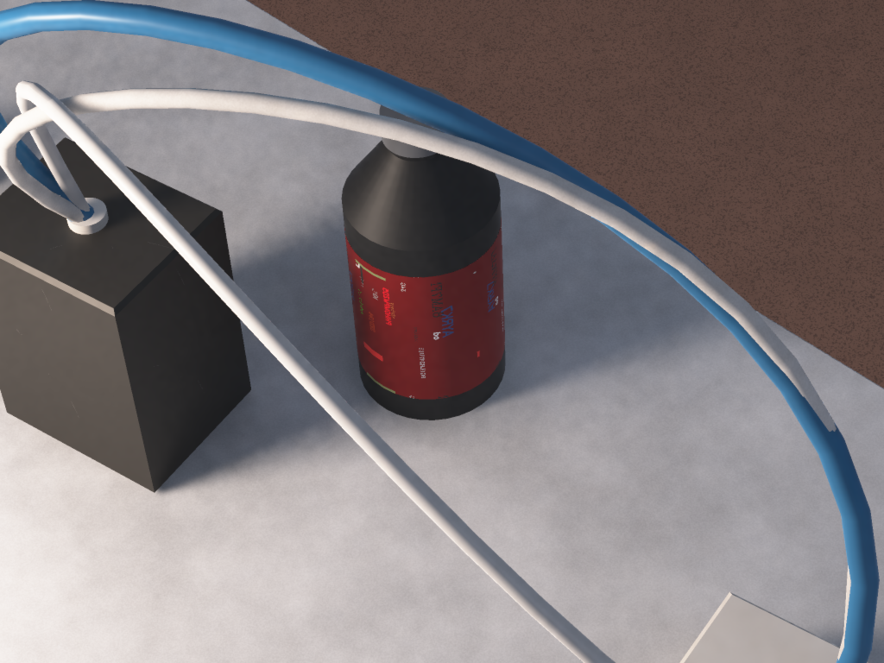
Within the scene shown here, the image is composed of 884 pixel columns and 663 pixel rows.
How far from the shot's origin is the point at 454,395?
3.292ft

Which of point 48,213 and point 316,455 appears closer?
point 48,213

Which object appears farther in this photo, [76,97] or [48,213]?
[48,213]

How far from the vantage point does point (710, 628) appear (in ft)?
2.889

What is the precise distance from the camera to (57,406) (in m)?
0.989

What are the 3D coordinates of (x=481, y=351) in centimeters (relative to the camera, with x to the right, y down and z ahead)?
(1.8, 0.9, 99.2)

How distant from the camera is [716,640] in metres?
0.876

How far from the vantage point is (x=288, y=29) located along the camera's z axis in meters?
1.204

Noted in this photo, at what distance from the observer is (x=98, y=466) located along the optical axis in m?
1.003

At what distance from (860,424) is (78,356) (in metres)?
0.353

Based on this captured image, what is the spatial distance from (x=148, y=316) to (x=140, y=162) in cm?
23.1

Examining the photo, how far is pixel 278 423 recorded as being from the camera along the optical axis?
3.334 feet

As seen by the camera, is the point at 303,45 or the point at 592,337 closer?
the point at 303,45

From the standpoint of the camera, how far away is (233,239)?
1098mm

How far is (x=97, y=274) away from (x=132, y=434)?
0.277ft

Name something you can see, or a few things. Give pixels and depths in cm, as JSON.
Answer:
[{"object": "bottle", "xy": [426, 278], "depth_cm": 94.3}]

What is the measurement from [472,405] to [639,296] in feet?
0.348

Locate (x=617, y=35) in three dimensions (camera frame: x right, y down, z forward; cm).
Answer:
(17.0, -28.6, 212.9)
